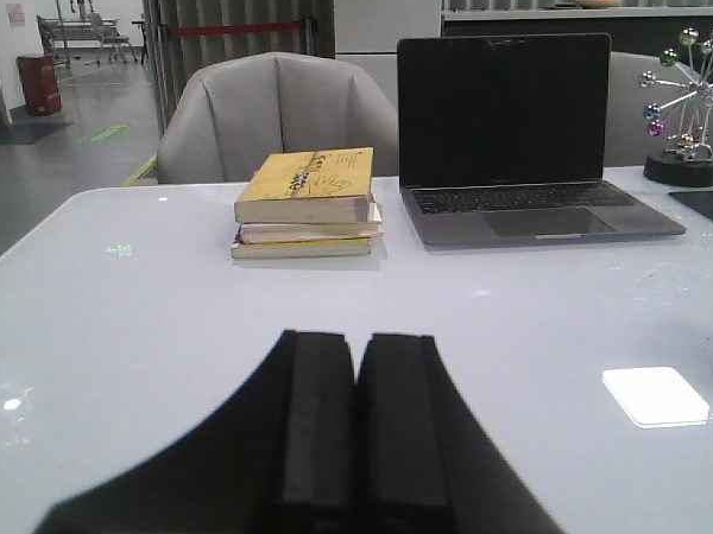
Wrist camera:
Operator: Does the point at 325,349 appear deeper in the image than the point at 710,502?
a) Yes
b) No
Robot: b) No
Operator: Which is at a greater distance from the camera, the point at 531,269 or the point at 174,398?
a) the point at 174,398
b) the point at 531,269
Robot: b) the point at 531,269
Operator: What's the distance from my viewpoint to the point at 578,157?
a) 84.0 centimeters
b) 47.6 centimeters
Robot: a) 84.0 centimeters
